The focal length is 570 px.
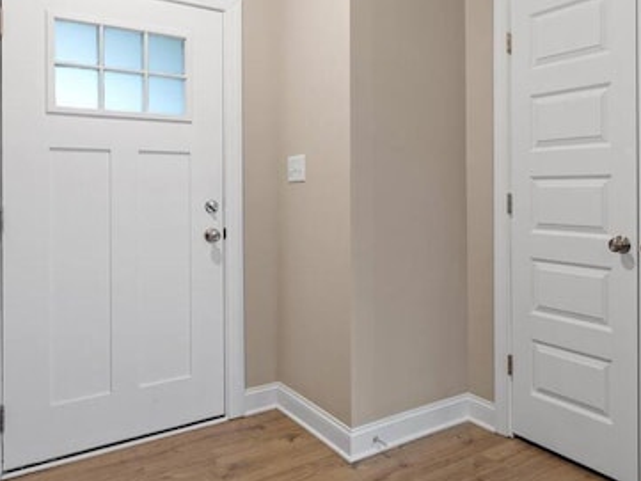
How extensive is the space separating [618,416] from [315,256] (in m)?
1.46

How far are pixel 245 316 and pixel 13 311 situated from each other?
101cm

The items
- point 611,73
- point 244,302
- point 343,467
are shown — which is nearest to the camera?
point 611,73

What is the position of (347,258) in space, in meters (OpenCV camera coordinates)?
(0.13, 0.07, 2.52)

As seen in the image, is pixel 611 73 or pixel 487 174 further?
pixel 487 174

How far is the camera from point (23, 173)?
97.7 inches

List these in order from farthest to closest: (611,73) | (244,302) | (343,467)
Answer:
(244,302), (343,467), (611,73)

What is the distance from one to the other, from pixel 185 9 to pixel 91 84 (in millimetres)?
570

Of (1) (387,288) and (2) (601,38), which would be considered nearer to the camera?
(2) (601,38)

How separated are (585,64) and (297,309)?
5.81 feet

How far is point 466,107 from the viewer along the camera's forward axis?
107 inches

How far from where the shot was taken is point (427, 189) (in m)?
2.67

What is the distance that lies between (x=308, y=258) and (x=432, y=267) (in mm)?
609

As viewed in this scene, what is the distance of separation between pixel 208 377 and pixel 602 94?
223cm

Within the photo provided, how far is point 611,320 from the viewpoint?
213 cm

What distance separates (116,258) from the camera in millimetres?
2687

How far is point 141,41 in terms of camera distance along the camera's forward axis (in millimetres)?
2682

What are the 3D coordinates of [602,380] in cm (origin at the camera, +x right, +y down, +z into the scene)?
(113, 56, 219)

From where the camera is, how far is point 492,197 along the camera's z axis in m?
2.63

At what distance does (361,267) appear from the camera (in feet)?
8.30

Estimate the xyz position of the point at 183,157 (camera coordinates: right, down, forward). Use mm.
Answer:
(-644, -407, 2795)

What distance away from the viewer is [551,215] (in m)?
2.33

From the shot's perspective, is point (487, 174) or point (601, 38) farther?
point (487, 174)
